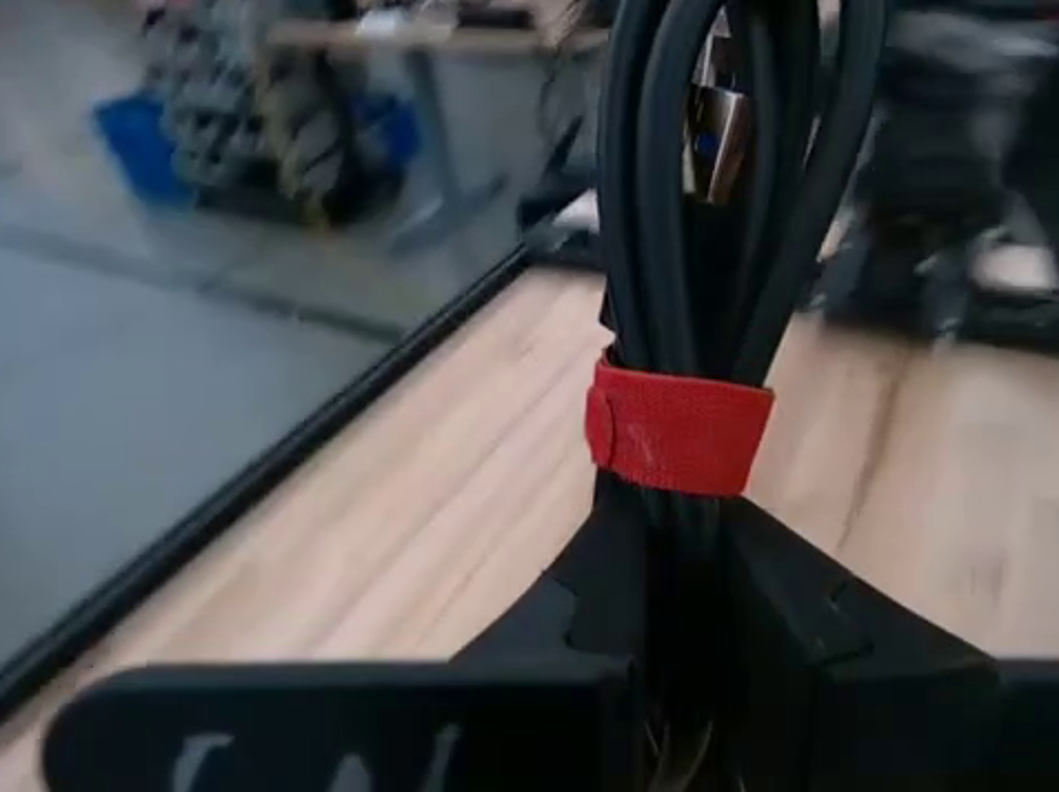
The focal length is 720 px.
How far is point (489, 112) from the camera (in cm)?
421.2
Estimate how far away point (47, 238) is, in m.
3.201
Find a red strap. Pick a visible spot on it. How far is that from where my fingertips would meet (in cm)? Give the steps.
Where the fingertips would meet: at (680, 524), depth ≈ 11.0 cm
Red strap: at (676, 427), depth ≈ 8.7 cm
Forward = object depth - fingertip depth = 8.7 - 11.0 = -2.3 cm
Right of the fingertips ≈ -0.3 cm
Down from the fingertips ≈ -1.6 cm
Straight-line distance = sqrt(forward^2 + right^2 + down^2) = sqrt((-2.3)^2 + (-0.3)^2 + (-1.6)^2) = 2.8 cm
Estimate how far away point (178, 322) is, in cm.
253.4
